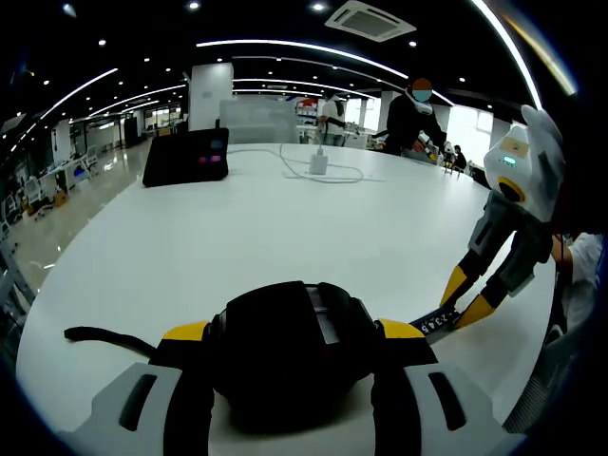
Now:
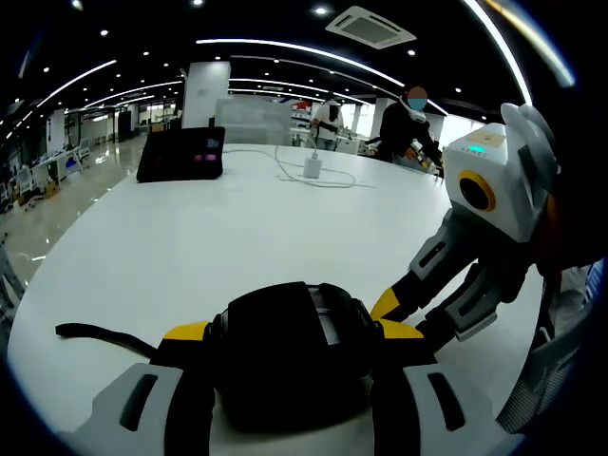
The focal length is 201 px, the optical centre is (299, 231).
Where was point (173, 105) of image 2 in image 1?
[178, 109]
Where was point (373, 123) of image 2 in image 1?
[380, 117]
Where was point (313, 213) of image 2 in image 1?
[320, 209]
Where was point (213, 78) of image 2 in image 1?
[216, 80]
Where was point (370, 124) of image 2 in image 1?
[377, 118]
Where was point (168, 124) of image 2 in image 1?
[175, 128]
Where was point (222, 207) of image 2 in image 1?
[227, 207]
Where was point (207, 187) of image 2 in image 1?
[213, 188]
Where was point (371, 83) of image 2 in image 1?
[376, 76]
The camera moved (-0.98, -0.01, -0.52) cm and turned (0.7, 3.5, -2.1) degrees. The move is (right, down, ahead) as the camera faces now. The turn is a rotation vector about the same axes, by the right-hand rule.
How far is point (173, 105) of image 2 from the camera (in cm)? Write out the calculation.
Match in image 1: (178, 109)
Lens distortion: too large to triangulate
Depth ≈ 383.4 cm
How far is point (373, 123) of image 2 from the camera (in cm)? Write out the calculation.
Match in image 1: (380, 117)
Lens distortion: too large to triangulate
Depth ≈ 519.2 cm
